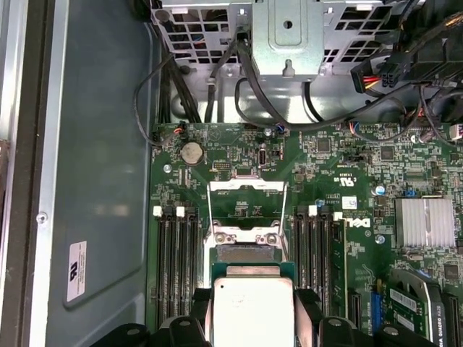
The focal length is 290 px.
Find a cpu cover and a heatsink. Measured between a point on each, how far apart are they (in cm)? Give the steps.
Cpu cover: pixel (246, 184), depth ≈ 26.7 cm
Heatsink: pixel (424, 221), depth ≈ 24.6 cm
Difference in the image plane ≈ 15.7 cm
Depth difference = 26.7 − 24.6 = 2.1 cm
Straight-line distance = √(difference in the image plane² + depth difference²) = √(15.7² + 2.1²) = 15.8 cm
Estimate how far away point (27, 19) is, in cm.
12.8
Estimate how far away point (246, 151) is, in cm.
27.0
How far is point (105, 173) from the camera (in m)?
0.19
